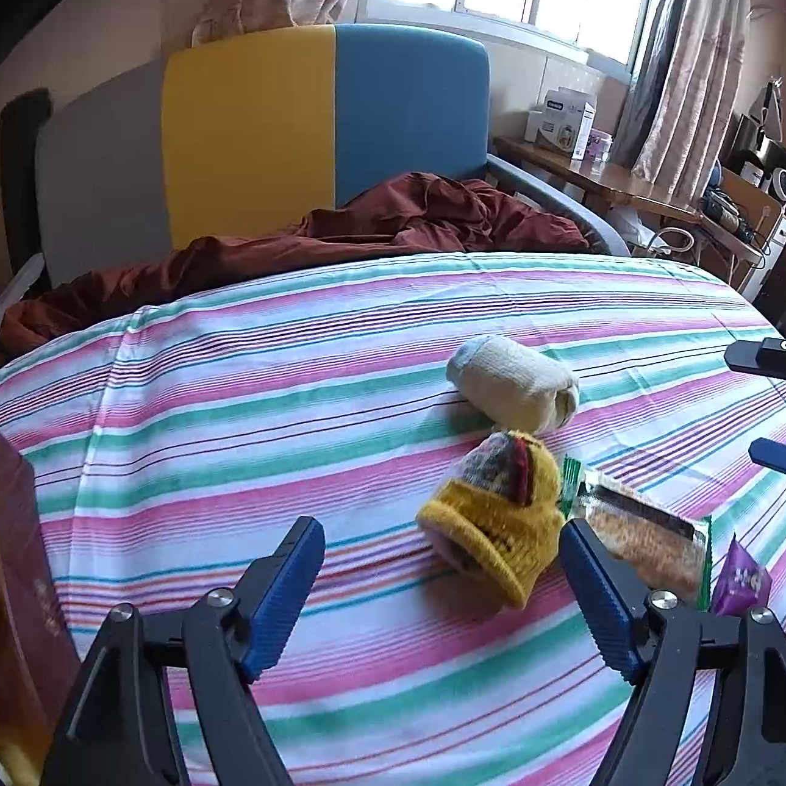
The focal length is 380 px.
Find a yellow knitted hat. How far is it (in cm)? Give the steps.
Position in the image: (498, 511)
Opposite edges: (471, 557), (555, 462)
Size in pixels = sqrt((555 - 471)^2 + (557 - 462)^2) = 127 px
Real size: about 5.6 cm
Distance = focal length * real size / size in pixels = 380 * 5.6 / 127 = 16.8 cm
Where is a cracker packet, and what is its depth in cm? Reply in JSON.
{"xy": [657, 542], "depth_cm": 17.2}
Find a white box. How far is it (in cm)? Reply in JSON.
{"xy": [569, 113], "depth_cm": 79.7}
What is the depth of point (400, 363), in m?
0.259
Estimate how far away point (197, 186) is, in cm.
54.6
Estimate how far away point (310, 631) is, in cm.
14.3
